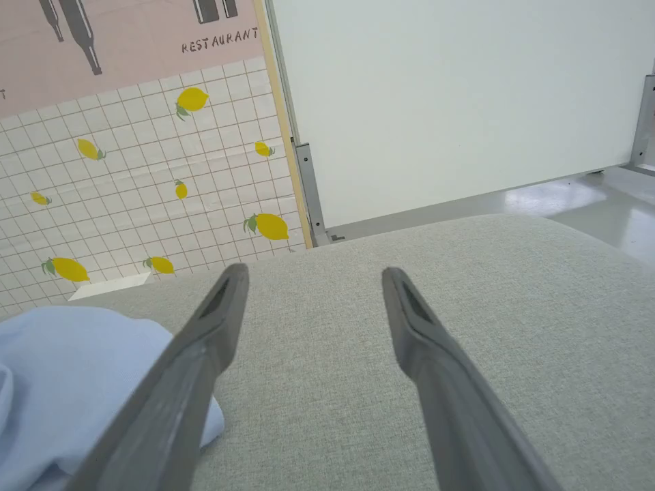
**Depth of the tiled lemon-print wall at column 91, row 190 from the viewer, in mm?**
~820 mm.

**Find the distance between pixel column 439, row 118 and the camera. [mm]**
~1047 mm.

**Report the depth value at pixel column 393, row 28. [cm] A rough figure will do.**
~92 cm.

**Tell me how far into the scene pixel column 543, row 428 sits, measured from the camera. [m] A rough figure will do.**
~0.20 m.

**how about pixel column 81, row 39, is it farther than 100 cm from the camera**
Nope.

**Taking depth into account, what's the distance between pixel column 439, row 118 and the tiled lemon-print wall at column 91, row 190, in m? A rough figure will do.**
~1.01 m.

